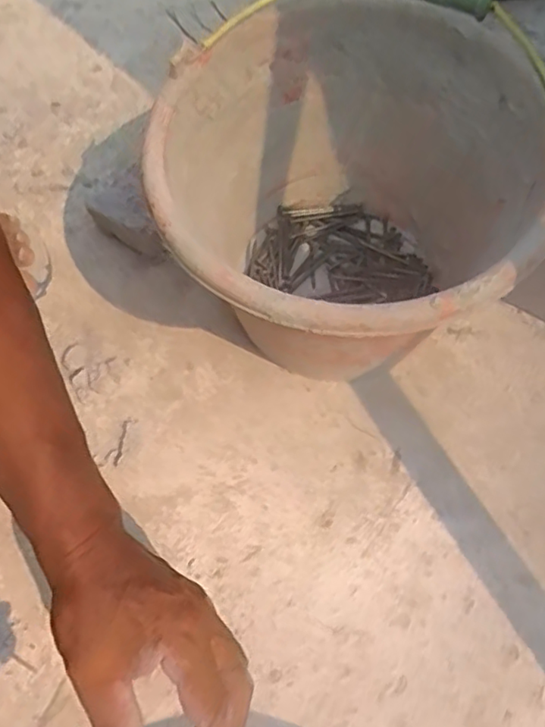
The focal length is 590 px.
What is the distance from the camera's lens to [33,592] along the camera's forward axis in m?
0.452

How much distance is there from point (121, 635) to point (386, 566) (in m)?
0.219

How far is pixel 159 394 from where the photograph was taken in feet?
1.679

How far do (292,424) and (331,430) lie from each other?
33 millimetres

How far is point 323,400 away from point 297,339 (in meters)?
0.111

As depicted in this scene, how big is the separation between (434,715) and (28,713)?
278 millimetres

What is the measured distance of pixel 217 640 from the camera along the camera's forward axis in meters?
0.324

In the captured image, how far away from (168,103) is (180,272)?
18.7 centimetres

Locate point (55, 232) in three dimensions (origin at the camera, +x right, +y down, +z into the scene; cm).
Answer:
(-21.4, -13.0, 59.0)

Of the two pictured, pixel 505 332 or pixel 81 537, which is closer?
pixel 81 537

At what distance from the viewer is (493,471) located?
1.560ft

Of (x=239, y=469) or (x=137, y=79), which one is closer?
(x=239, y=469)

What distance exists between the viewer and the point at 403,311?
0.319 metres

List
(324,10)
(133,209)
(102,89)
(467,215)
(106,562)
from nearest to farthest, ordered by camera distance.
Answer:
(106,562) < (324,10) < (467,215) < (133,209) < (102,89)

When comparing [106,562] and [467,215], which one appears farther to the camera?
[467,215]

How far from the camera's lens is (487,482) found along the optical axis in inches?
18.66

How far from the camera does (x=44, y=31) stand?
71.1cm

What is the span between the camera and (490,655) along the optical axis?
428 mm

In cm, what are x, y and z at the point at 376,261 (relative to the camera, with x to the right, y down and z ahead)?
(9.7, -9.4, 54.6)

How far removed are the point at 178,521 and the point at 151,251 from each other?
0.828 feet

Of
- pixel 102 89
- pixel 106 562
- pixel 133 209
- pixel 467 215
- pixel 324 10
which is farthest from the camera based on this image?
pixel 102 89

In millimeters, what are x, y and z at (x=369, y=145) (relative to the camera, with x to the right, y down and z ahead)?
(87, -195, 523)

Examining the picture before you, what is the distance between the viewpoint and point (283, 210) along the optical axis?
56.5cm
